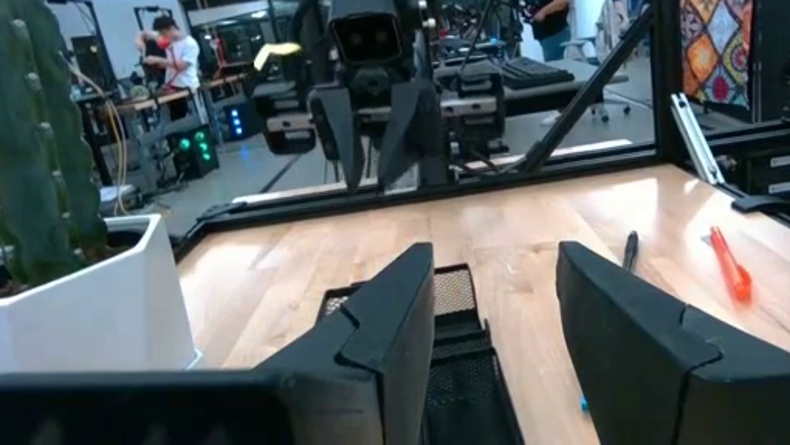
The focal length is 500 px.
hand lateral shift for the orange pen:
0.24 metres to the right
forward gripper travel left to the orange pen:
0.28 metres
